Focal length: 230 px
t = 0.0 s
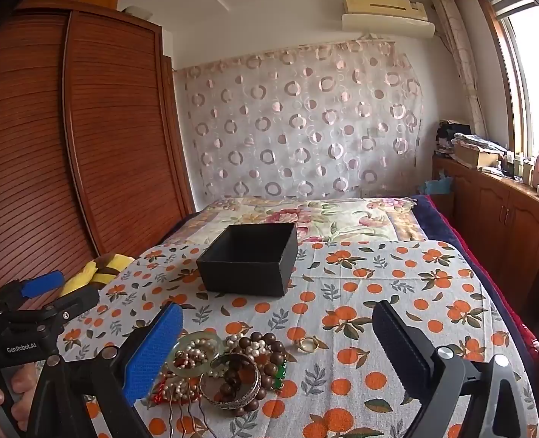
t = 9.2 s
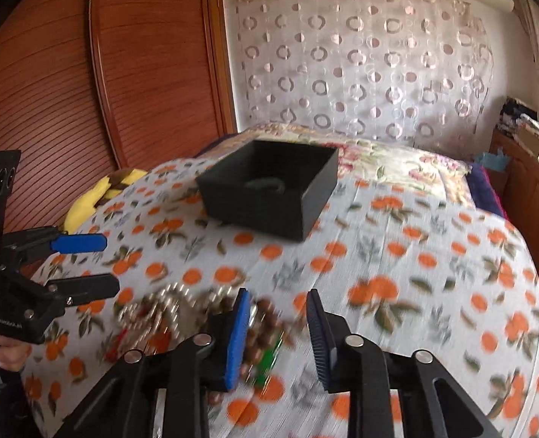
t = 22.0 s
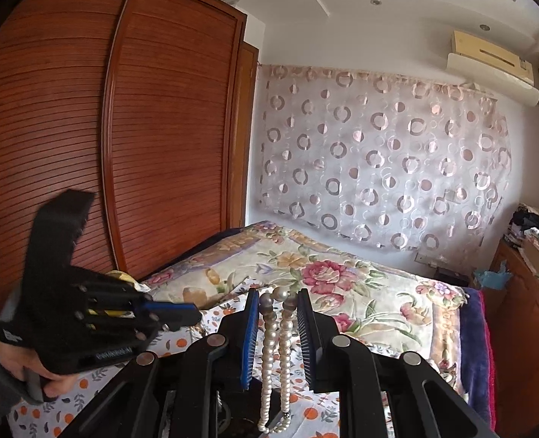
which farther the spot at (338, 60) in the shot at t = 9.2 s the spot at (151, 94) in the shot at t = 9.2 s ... the spot at (338, 60) in the shot at t = 9.2 s
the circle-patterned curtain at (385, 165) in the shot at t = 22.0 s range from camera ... 5.6 ft
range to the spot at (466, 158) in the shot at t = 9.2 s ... 4.8 ft
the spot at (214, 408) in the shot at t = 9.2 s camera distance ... 0.4 ft
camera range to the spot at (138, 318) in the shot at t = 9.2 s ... 0.6 ft
